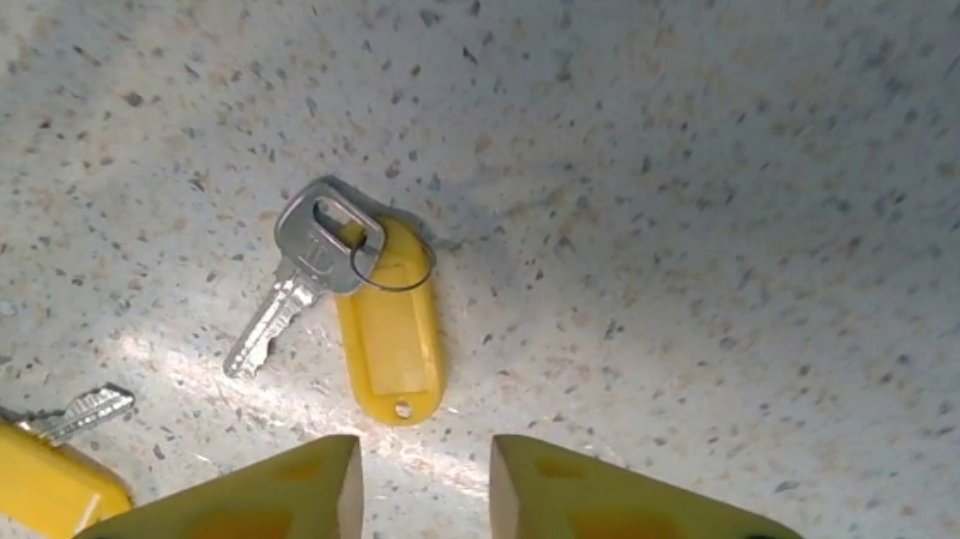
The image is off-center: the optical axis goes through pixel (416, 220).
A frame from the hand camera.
What is the vector from the point where the gripper's fingertips close together to the silver key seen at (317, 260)? Camera axes: x right, y down, z forward. Unit: millimeters. -24, -25, 60
What are the components, in millimeters, of the vector that starts at the fingertips and ends at the yellow tag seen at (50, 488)? Use camera axes x right, y down, z forward. -93, 33, 73
